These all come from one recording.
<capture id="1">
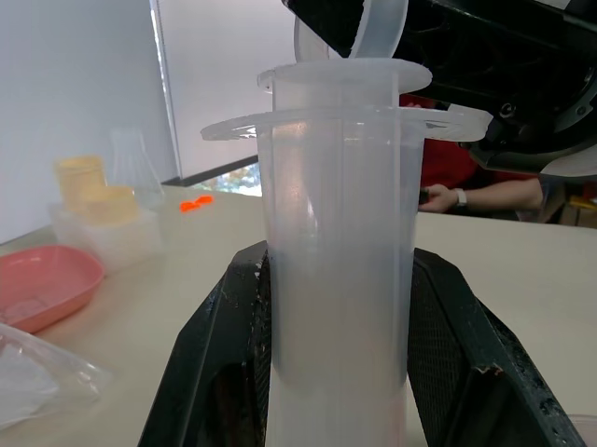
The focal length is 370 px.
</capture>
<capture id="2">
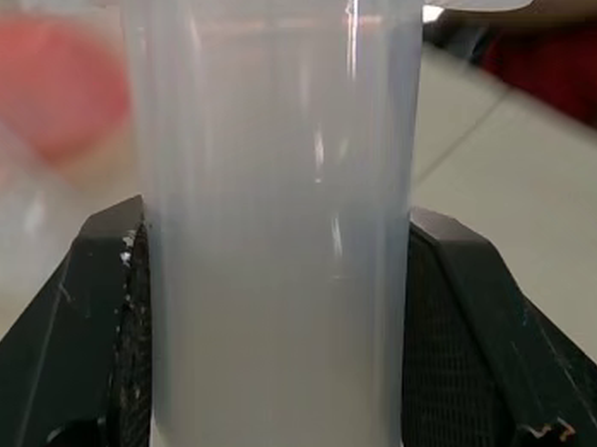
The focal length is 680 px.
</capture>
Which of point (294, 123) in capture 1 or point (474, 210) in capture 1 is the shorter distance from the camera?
point (294, 123) in capture 1
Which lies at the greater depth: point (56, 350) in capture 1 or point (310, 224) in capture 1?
point (56, 350) in capture 1
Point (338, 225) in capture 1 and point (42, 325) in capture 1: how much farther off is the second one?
9.9 in
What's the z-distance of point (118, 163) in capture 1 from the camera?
21.5 in
